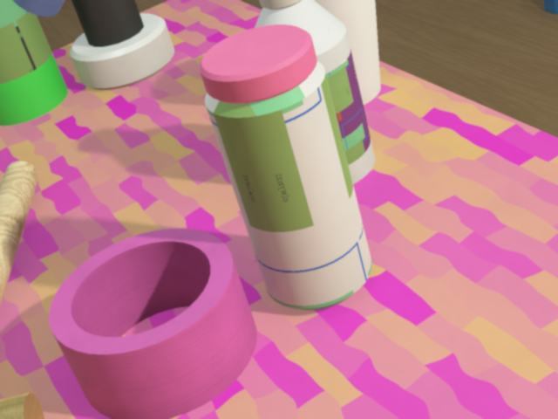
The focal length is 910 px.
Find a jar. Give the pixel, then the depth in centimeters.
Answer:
(287, 164), 44.3 centimeters

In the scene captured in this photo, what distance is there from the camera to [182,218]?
0.613m

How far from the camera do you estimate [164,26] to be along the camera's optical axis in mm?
829

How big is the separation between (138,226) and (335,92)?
16.5cm

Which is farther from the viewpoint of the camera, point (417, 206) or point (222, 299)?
point (417, 206)

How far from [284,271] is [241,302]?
0.029 metres

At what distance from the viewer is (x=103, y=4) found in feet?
2.599

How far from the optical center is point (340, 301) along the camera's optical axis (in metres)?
0.495

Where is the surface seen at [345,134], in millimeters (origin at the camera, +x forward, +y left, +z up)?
(577, -42, 47)

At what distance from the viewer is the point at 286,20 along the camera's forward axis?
0.544 m

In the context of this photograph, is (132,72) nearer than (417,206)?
No

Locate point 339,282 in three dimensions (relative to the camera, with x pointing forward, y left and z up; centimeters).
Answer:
(48.6, -3.2, -3.9)

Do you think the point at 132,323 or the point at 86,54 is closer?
the point at 132,323

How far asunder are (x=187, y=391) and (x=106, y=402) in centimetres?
4.3

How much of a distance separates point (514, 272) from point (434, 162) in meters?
0.126

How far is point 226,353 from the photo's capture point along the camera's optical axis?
0.462 m

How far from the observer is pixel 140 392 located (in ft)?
1.475

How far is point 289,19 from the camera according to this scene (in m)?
0.544
